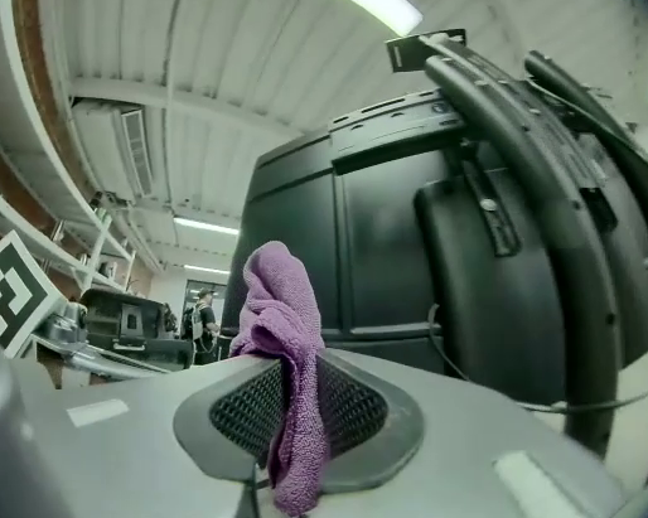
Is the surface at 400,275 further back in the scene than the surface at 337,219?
No
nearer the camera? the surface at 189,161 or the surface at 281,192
The surface at 281,192
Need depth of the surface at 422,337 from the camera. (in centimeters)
20.9 cm
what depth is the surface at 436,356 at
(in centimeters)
19.3 cm
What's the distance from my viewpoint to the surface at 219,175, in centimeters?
209.6 cm
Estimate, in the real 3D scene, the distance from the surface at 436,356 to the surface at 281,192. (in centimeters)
41.6 cm
